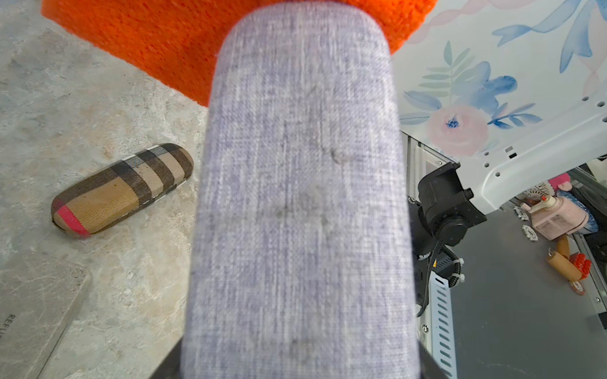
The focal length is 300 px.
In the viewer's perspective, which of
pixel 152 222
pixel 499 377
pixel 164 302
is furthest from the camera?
pixel 499 377

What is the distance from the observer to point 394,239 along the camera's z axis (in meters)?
0.08

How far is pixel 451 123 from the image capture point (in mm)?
698

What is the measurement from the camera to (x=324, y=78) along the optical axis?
8.5cm

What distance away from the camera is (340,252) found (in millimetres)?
74

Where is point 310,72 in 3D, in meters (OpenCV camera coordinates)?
(0.002, -0.032, 0.085)

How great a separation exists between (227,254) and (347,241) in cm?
3.0

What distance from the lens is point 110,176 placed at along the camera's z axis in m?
0.34

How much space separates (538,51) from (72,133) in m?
0.79

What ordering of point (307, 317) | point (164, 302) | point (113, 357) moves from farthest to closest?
point (164, 302) → point (113, 357) → point (307, 317)

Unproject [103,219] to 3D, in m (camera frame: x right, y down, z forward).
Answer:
(-0.210, 0.028, 0.313)

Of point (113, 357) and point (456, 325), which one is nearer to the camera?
point (113, 357)

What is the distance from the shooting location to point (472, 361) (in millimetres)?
454

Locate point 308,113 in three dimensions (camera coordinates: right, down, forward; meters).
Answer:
(0.001, -0.020, 0.082)

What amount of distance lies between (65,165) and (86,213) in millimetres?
98

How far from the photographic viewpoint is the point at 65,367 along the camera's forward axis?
265 mm

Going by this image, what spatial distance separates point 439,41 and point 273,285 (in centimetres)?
65.5

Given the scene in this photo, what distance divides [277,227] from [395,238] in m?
0.03

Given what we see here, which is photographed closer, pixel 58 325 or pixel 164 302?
pixel 58 325

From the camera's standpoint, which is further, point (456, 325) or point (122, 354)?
point (456, 325)

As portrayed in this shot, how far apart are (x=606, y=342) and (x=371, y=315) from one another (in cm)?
82.5

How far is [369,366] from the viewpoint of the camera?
0.225 ft

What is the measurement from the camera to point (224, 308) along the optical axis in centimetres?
7.3
